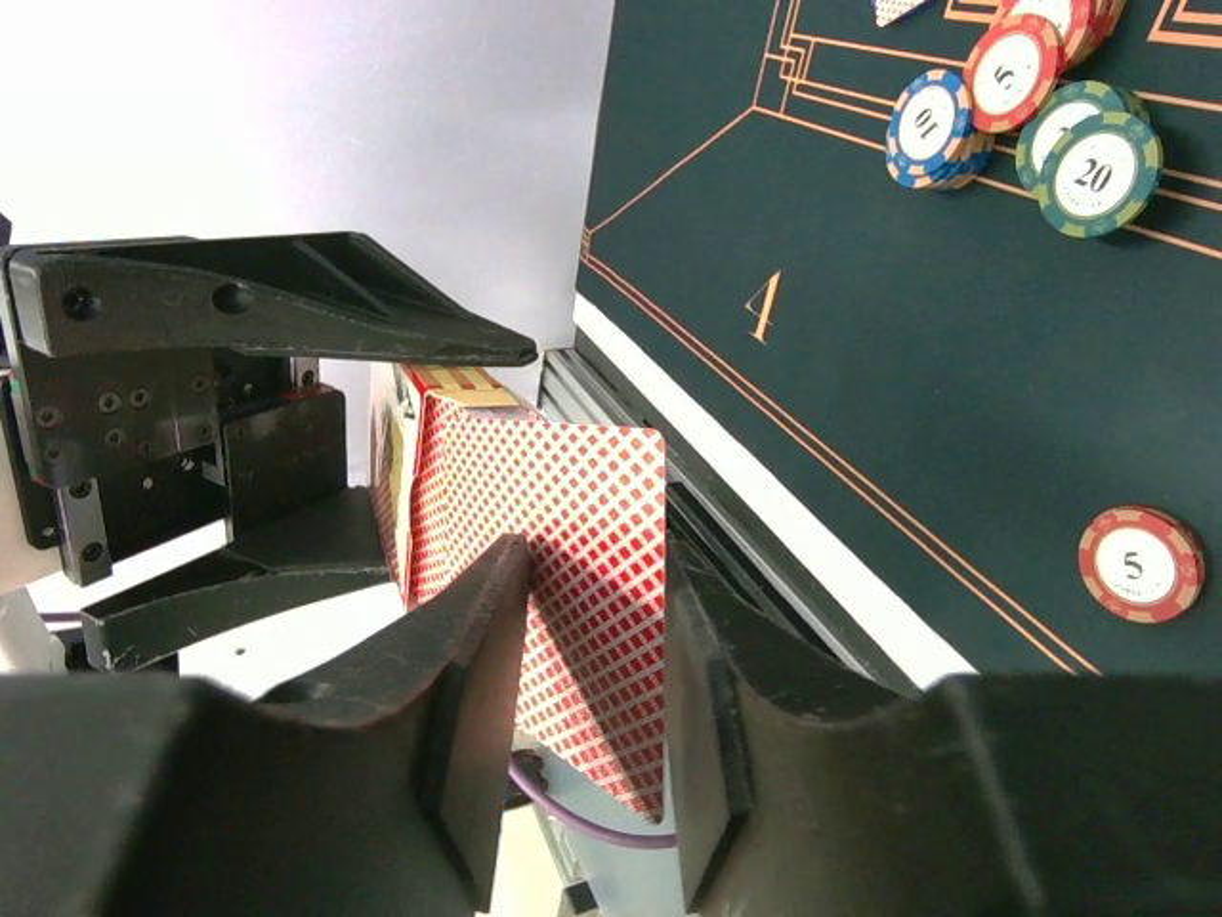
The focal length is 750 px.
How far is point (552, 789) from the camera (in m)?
0.890
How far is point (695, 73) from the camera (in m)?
0.489
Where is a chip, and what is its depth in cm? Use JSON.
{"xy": [1100, 172], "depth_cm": 24.8}
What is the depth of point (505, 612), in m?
0.101
